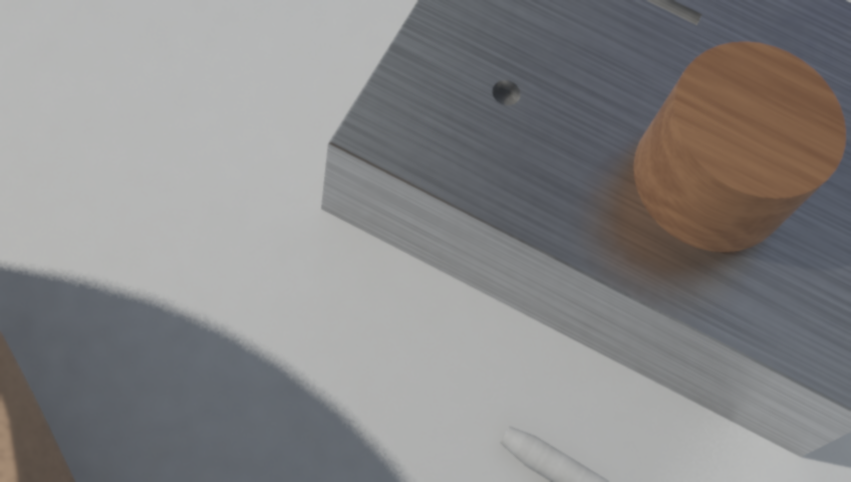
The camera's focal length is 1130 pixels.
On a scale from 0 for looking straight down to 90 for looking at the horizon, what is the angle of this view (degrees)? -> about 24°
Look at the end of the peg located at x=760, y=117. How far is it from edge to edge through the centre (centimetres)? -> about 4.1 cm
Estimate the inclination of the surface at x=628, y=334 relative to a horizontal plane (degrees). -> about 90°
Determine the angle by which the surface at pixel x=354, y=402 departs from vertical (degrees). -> about 90°
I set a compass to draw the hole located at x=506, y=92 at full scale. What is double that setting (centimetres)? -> about 0.7 cm
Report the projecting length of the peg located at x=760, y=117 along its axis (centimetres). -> about 3.2 cm
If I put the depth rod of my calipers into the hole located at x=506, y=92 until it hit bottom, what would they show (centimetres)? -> about 0.6 cm
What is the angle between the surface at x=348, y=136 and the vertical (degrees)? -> about 90°
